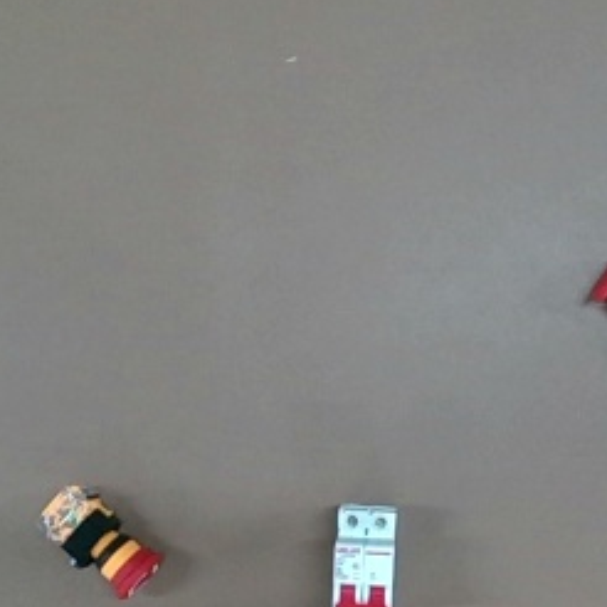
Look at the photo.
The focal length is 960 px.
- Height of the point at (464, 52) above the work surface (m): 0.000
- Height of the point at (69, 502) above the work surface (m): 0.026
